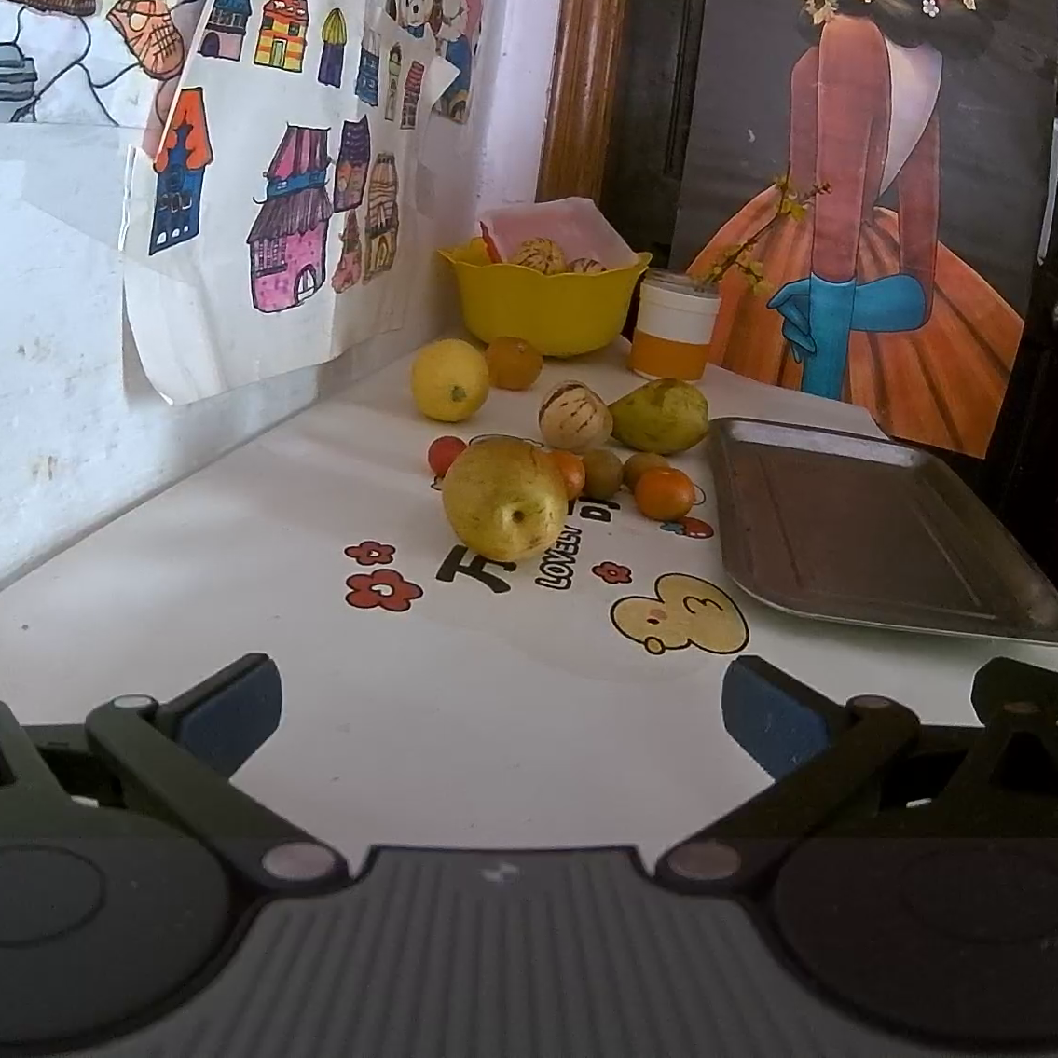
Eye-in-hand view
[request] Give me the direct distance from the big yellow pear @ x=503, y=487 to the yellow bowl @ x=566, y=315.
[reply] around 391 mm
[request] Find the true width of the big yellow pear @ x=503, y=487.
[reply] around 52 mm
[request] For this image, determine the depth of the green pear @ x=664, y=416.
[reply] around 445 mm
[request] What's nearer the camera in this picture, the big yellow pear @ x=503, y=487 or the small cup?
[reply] the big yellow pear
